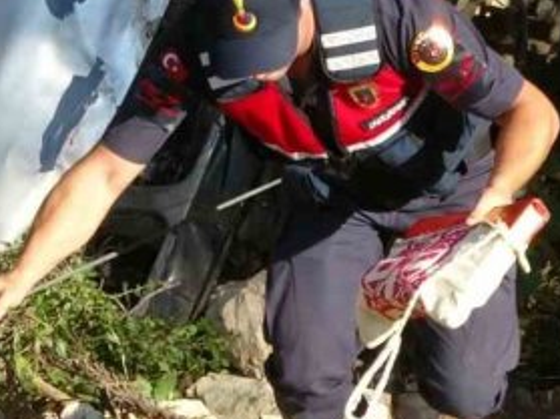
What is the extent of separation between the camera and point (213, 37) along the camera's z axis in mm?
4534

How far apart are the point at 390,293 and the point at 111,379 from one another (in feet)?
3.75

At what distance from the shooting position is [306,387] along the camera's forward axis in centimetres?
513

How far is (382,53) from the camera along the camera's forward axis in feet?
15.6

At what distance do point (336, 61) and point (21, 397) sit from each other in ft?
4.77

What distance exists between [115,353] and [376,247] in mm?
935

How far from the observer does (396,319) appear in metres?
4.84

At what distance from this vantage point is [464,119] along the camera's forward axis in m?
5.07

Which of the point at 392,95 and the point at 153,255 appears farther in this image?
the point at 153,255

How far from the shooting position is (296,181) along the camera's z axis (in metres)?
5.20

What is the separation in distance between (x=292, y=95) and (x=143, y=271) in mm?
1661

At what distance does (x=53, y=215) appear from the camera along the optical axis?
4793mm

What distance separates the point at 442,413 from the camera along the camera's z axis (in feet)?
18.6

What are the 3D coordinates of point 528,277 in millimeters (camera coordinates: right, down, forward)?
(710, 194, 6511)

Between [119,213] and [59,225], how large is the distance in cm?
149

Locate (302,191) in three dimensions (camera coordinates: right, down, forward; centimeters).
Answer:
(5, -4, 522)

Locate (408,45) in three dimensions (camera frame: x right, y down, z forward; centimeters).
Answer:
(27, -34, 473)

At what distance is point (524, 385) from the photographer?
6.66m

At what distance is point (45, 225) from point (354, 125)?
70 cm
